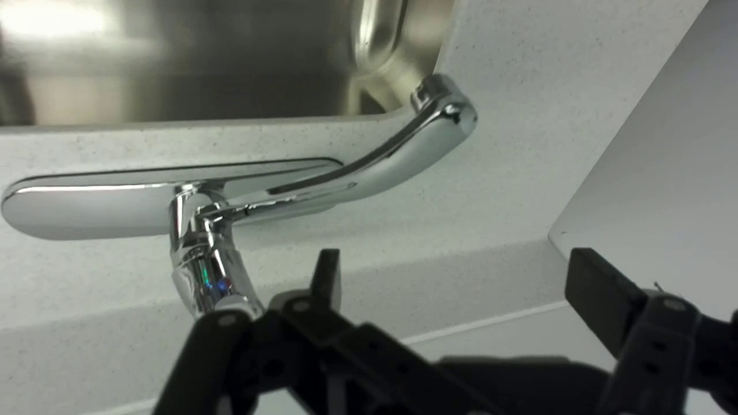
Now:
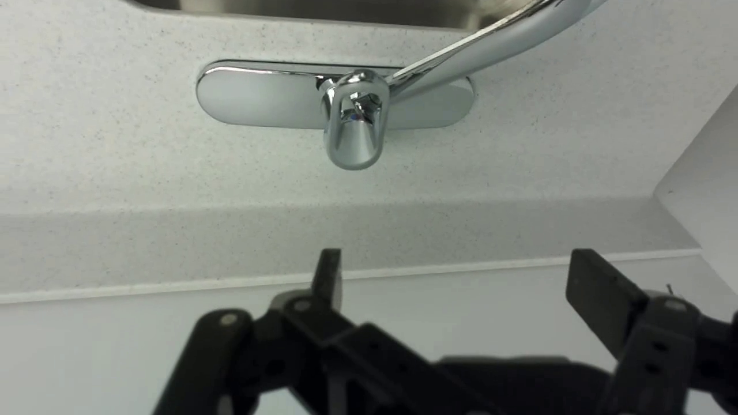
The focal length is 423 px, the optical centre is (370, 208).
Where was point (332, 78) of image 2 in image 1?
[181, 183]
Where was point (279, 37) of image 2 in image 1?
[102, 147]
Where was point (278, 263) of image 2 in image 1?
[143, 384]
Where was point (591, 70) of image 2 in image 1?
[471, 142]
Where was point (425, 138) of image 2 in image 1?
[306, 220]
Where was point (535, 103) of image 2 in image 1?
[418, 177]
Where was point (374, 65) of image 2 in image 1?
[230, 163]
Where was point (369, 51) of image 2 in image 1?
[221, 149]
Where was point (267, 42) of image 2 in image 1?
[88, 154]
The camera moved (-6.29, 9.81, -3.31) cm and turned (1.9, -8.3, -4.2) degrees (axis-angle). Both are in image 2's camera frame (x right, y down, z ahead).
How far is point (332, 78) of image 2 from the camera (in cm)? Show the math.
Same point in image 1: (181, 183)
Lens distortion: small
Corrected for the turn = (181, 183) rotated by (-1.9, 8.3, 4.2) degrees = (252, 187)
Shift in y = 187 − 78 = 109 px
Pixels from centre = 187 − 208 = -21 px
Depth = (focal length × move down − pixels from centre × move ahead) / shift = (423 × 9.81 − (-21) × (-3.31)) / 109 = (4149.63 − 69.51) / 109 = 4080.12 / 109 = 37.4 cm
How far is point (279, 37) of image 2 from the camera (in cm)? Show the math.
Same point in image 1: (102, 147)
Lens distortion: small
Corrected for the turn = (102, 147) rotated by (-1.9, 8.3, 4.2) degrees = (186, 149)
Shift in y = 149 − 37 = 112 px
Pixels from centre = 149 − 208 = -59 px
Depth = (focal length × move down − pixels from centre × move ahead) / shift = (423 × 9.81 − (-59) × (-3.31)) / 112 = (4149.63 − 195.29) / 112 = 3954.34 / 112 = 35.3 cm
